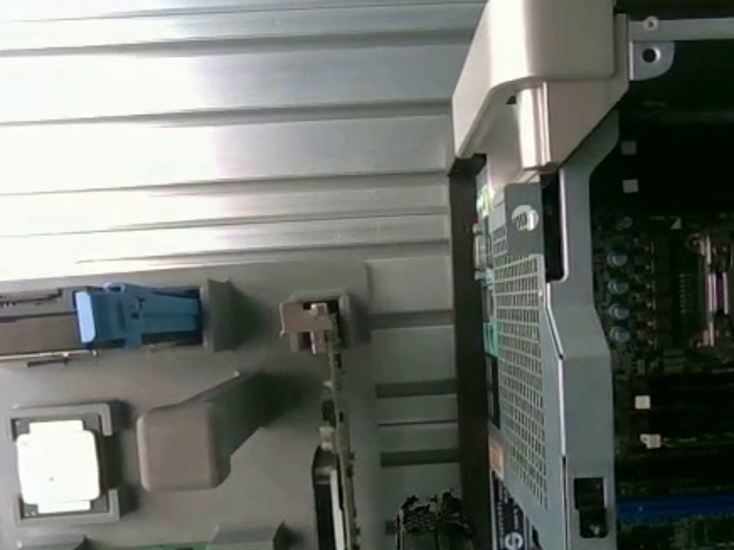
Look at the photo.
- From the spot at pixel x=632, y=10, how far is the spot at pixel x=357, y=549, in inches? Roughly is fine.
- 10in
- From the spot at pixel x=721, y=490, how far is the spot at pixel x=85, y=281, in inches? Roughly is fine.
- 15in
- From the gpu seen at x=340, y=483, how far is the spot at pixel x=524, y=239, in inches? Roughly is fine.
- 6in
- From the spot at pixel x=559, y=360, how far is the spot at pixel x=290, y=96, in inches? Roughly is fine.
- 10in
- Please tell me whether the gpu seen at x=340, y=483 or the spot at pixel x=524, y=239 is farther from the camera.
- The gpu seen at x=340, y=483
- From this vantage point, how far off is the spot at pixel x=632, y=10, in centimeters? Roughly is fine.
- 21cm
